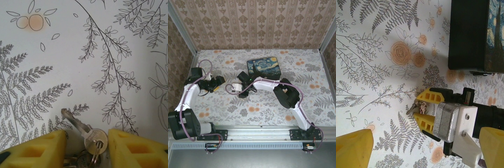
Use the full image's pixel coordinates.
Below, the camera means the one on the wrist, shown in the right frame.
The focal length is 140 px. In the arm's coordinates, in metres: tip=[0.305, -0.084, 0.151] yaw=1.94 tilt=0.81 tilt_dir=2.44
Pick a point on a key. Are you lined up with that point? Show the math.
Key: pixel (413, 107)
Going straight down, the gripper lands at: (360, 102)
Offset right in the image ≈ 0.096 m
Offset up in the image ≈ -0.026 m
Image right, in the arm's axes = (cos(yaw), sin(yaw)) = (cos(1.94), sin(1.94)) = (-0.361, 0.933)
Image up, in the arm's axes = (-sin(yaw), cos(yaw)) = (-0.933, -0.361)
Move = offset right × image right + offset up × image up = 0.096 × (-0.361, 0.933) + (-0.026) × (-0.933, -0.361) = (-0.010, 0.099) m
Goal = tip + move = (0.305, -0.084) + (-0.010, 0.099) = (0.295, 0.015) m
Distance to move = √((-0.010)² + 0.099²) = 0.100 m
Lined up (within 0.02 m)? 0.100 ≥ 0.02, so no
